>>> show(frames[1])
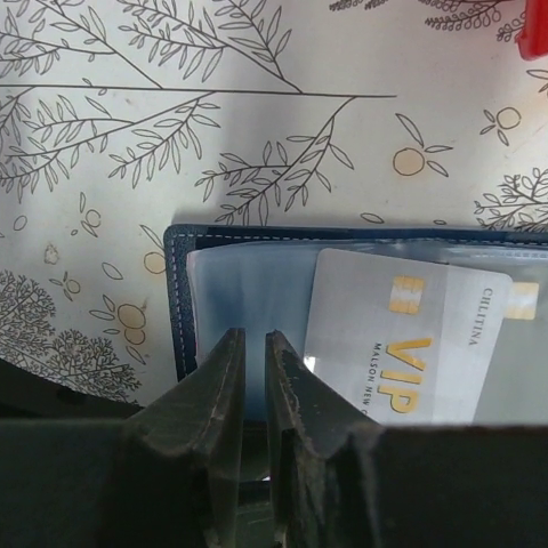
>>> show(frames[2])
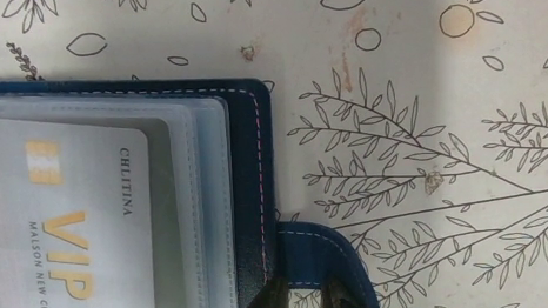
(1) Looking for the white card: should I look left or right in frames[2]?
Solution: Left.
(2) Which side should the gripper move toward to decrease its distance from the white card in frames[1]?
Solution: Right.
